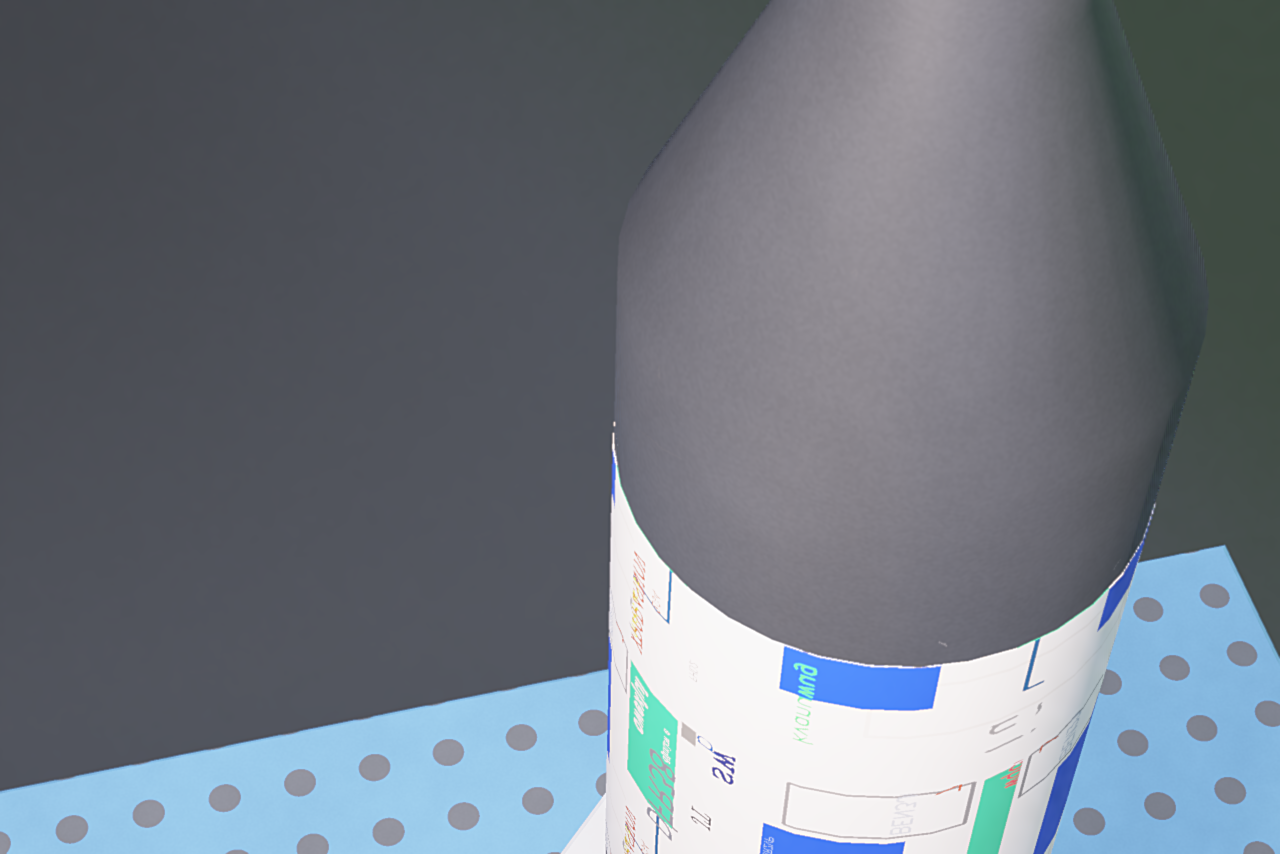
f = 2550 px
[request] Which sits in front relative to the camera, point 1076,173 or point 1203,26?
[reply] Point 1076,173 is closer to the camera.
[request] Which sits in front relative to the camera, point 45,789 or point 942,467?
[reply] Point 942,467 is closer to the camera.
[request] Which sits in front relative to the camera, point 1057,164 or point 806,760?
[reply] Point 1057,164 is closer to the camera.
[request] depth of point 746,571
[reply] Roughly 32.7cm from the viewpoint.
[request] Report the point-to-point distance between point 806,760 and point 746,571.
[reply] Close to 4.0cm.
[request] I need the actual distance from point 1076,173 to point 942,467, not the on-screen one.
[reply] Around 3.9cm.
